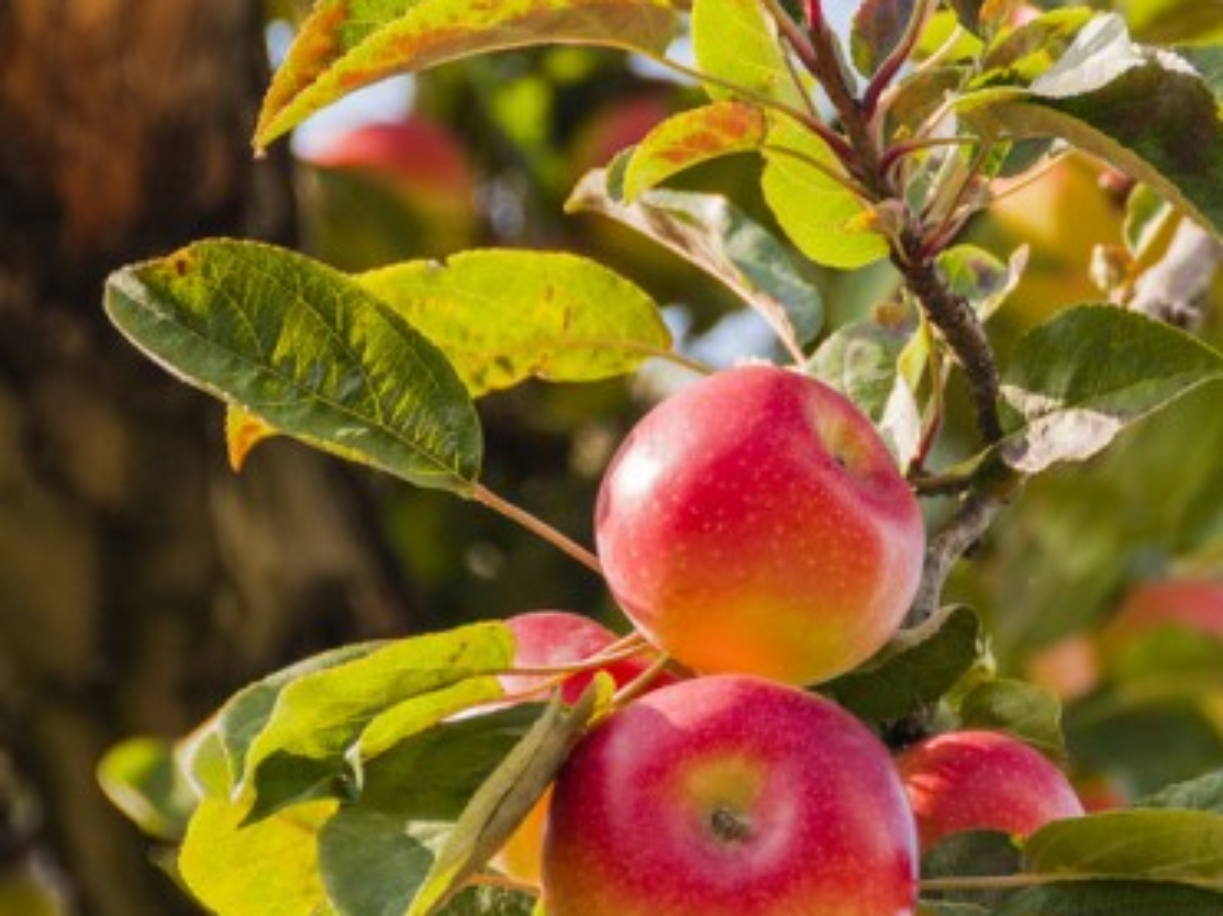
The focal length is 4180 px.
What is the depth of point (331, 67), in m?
0.789
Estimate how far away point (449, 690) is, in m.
0.812
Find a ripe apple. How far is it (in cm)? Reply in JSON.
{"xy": [730, 858], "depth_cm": 78.6}
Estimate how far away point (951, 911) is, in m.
0.833
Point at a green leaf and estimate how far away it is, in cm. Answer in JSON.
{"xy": [456, 18], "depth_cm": 78.9}
